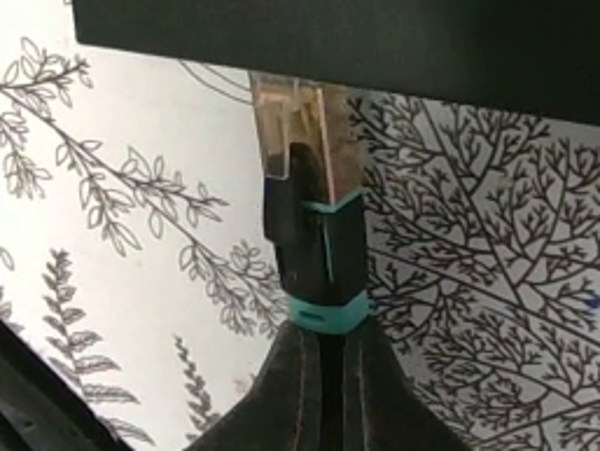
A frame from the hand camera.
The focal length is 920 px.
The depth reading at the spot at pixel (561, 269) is 131 mm.
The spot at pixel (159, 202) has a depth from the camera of 161 mm.
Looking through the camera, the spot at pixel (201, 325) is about 169 mm away.
